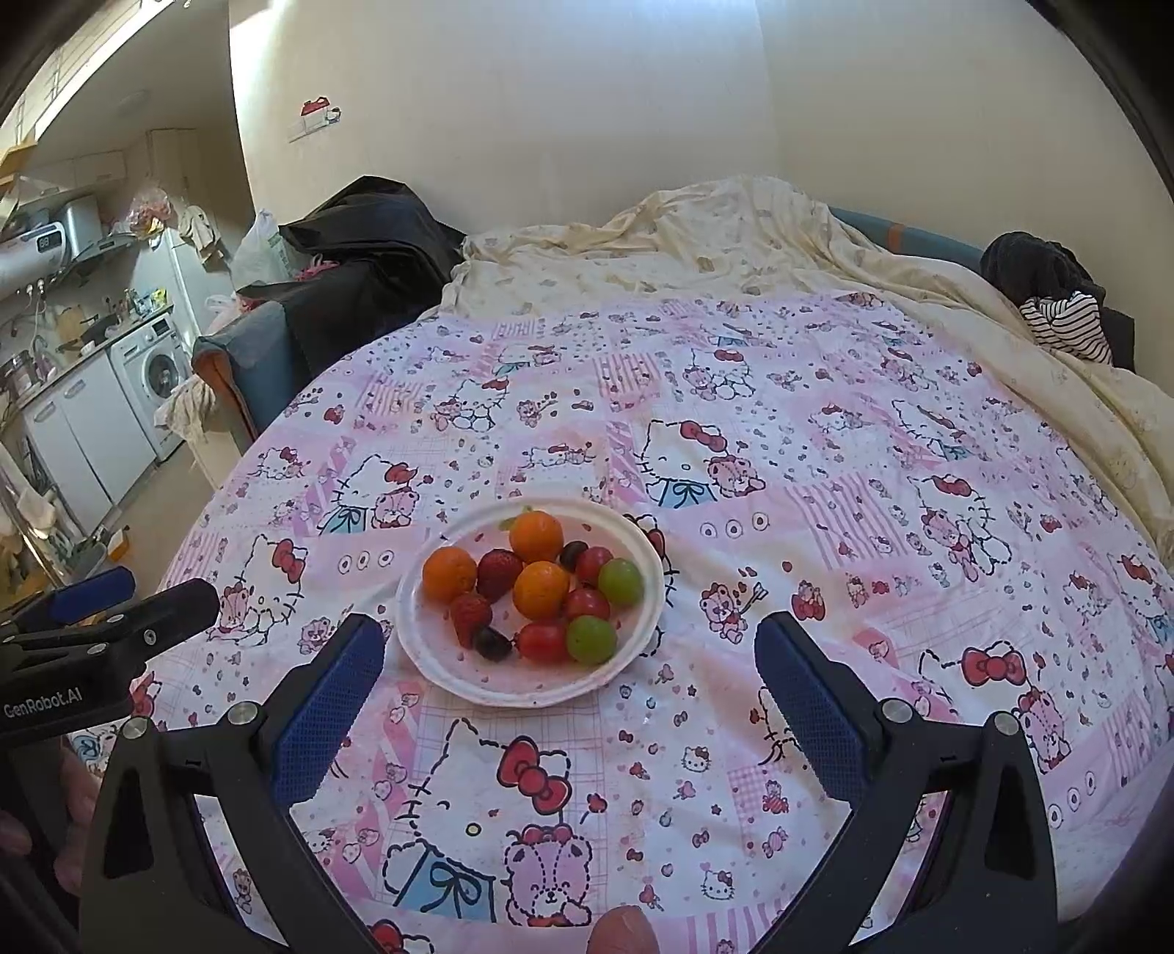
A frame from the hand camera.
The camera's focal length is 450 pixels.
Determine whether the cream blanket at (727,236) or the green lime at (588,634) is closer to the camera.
The green lime
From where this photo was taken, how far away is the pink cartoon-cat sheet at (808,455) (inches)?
15.8 in
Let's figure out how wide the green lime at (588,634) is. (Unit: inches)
1.3 in
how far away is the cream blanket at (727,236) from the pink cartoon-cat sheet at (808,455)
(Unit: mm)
1109 mm
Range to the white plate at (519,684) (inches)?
11.0 in
